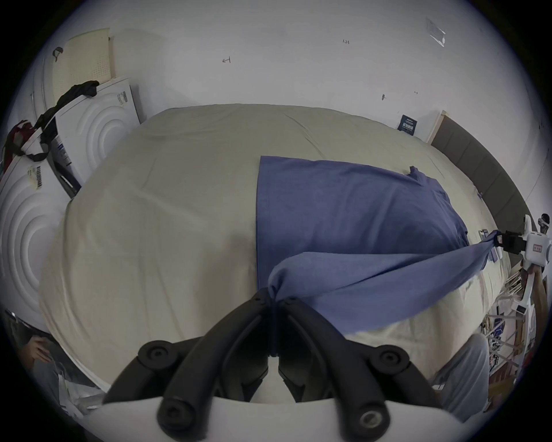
### Do you think the point at 145,191 or the point at 224,232 is closer to the camera?
The point at 224,232

### what is distance of the point at 364,318 to the camera
14.1 centimetres

### Find the real distance, not the image one, between the point at 364,318 and the point at 264,215.
20.0 centimetres

### Is the point at 181,205 more in the foreground than the point at 278,150? Return a boolean.
True

### is the point at 264,215 further away than 14 centimetres from cam
Return a boolean.
True

### Depth estimate for the point at 137,206, please.
25.3 centimetres

